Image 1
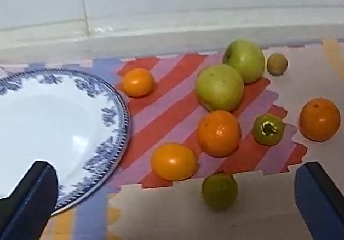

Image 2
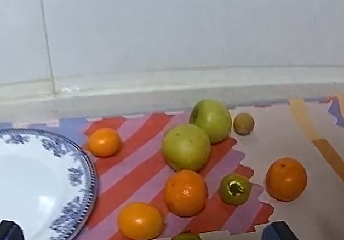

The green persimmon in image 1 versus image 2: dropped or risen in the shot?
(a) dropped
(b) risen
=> b
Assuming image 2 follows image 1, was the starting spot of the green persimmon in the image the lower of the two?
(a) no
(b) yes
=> a
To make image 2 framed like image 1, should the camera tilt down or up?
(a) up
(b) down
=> b
